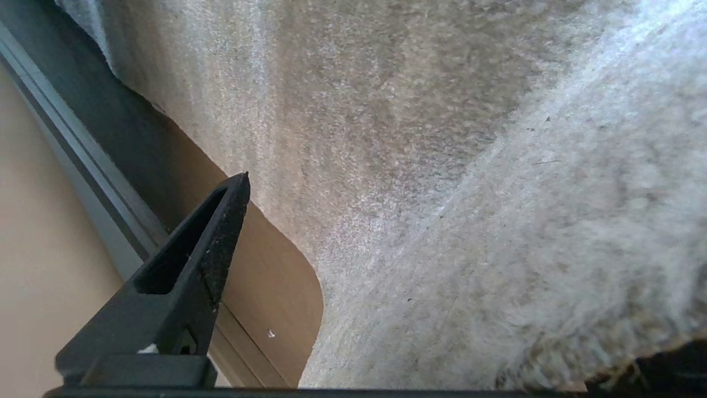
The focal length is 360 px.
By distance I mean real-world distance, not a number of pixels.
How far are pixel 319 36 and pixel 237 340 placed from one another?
557 millimetres

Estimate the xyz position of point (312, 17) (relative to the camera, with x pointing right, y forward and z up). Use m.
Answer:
(-0.023, 0.183, 0.094)

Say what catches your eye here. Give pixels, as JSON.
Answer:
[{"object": "rug", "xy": [442, 193]}]

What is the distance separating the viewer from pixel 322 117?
0.21m

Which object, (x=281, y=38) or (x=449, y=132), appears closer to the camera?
(x=449, y=132)

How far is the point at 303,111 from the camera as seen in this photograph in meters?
0.22

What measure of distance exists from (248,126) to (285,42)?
91mm

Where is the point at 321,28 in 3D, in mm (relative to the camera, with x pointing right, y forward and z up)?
(-18, 182, 88)

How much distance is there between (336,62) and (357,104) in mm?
24

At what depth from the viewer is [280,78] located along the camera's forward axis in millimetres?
223

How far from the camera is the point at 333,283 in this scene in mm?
277

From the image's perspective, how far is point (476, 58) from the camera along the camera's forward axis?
0.443 feet

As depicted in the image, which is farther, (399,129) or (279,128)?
(279,128)

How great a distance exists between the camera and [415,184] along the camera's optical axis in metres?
0.18

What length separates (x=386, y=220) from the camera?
0.21 m

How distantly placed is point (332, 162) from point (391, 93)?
69 mm

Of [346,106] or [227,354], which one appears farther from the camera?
[227,354]

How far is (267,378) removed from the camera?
579mm
